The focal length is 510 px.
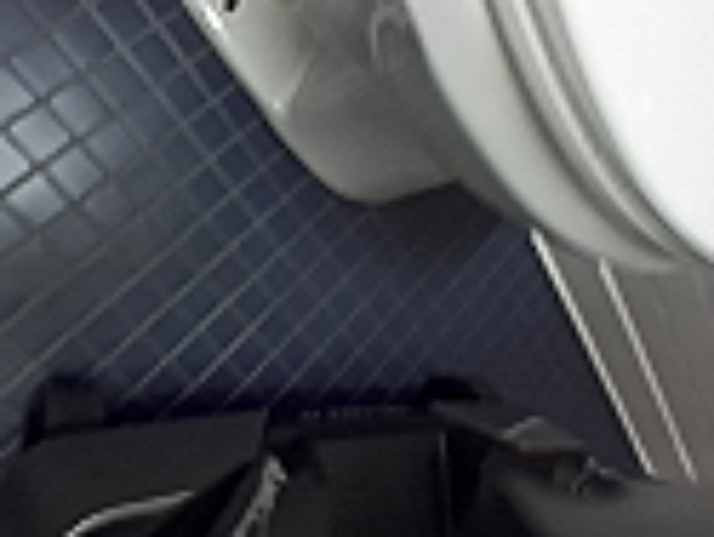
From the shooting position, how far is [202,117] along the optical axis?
634 mm

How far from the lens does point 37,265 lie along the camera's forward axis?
1.789ft

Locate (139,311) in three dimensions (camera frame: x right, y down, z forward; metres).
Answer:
(-0.263, 0.052, 0.606)

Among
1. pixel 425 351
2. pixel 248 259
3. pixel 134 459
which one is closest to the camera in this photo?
pixel 134 459

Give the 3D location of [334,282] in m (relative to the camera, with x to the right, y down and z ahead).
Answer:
(-0.034, 0.021, 0.754)

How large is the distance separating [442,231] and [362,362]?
257 mm

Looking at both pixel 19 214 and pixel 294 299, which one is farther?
pixel 294 299

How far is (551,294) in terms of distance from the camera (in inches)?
40.85

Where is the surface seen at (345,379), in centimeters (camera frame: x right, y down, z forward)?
(-1.8, 17.0, 77.4)

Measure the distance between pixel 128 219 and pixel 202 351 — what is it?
7.40 inches

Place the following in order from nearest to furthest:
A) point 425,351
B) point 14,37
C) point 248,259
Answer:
point 14,37 < point 248,259 < point 425,351

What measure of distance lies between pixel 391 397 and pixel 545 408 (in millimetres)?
407

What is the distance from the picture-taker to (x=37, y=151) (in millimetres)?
538

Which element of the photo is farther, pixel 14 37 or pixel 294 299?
pixel 294 299

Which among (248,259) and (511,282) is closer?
(248,259)

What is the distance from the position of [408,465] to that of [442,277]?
38.3 centimetres

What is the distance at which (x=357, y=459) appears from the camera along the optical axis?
1.707ft

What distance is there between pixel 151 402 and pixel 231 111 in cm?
38.1

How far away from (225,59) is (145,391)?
0.423m

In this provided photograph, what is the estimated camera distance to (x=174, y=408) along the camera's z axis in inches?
24.90

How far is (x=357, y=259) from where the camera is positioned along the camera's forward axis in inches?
30.42

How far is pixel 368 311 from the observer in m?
0.790

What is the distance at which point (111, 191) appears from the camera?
0.582 meters
